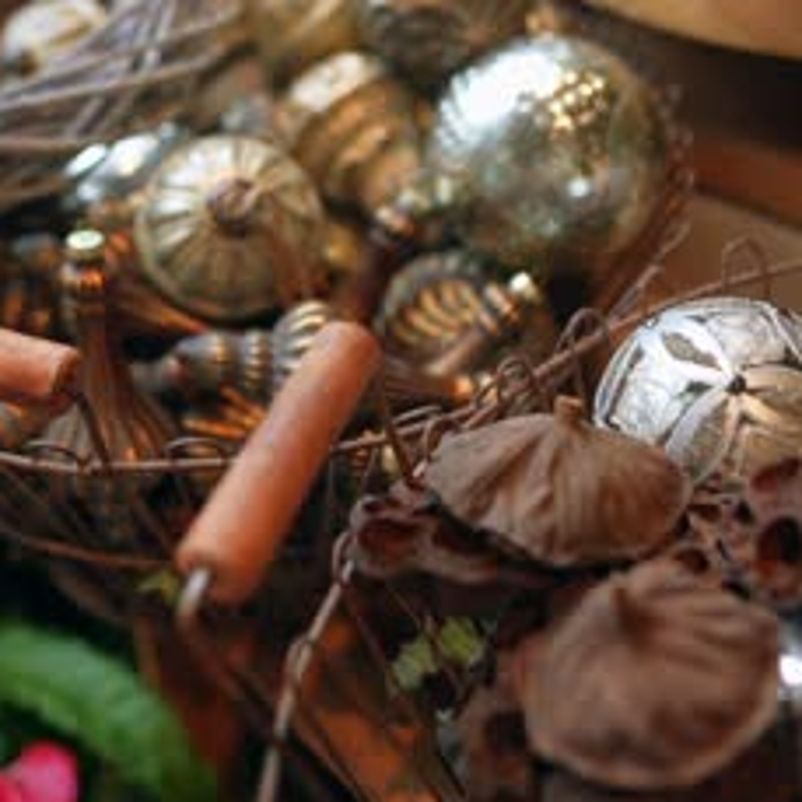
* **the mercury glass ornament at (x=551, y=155) width (real):** 9.7 cm
